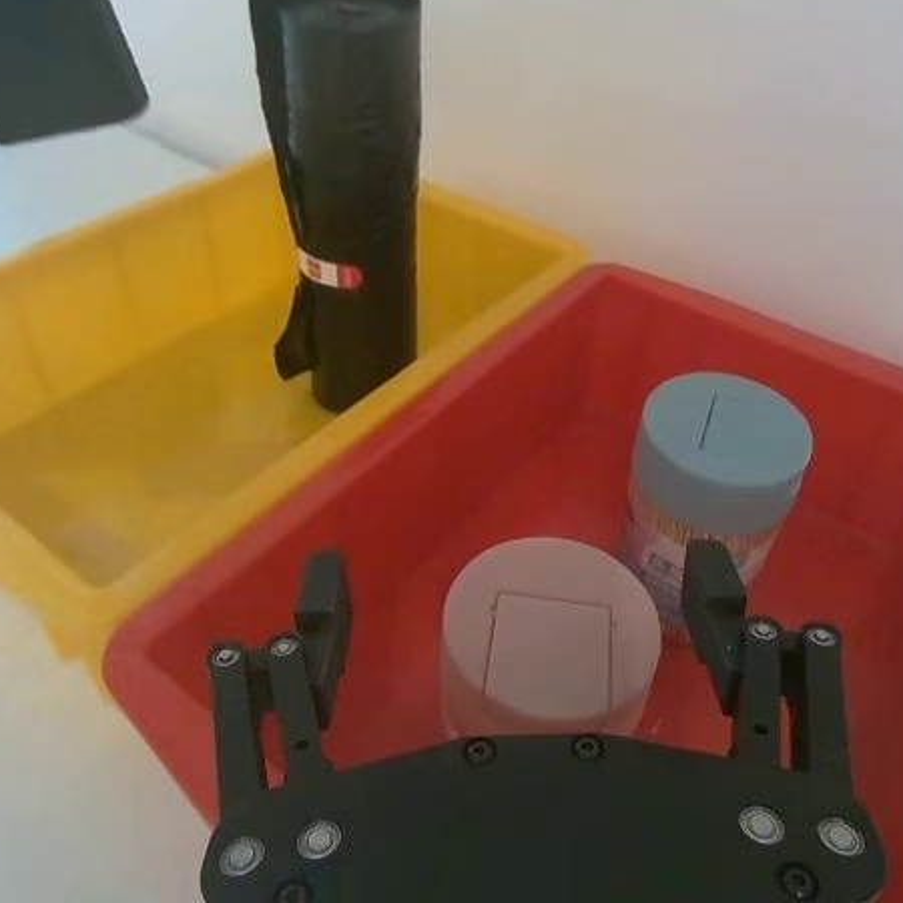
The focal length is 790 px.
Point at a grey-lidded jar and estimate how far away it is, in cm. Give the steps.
Position in the image: (725, 442)
Opposite edges: (632, 478), (775, 532)
Size in the image = √((775 - 632)² + (532 - 478)²) = 153 px
True size ≈ 4.4 cm
Depth = focal length × true size / size in the image = 790 × 4.4 / 153 = 22.7 cm
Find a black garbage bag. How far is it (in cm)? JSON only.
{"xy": [336, 39], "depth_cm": 23.5}
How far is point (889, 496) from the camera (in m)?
0.29
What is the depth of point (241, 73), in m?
0.46
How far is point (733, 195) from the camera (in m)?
0.31
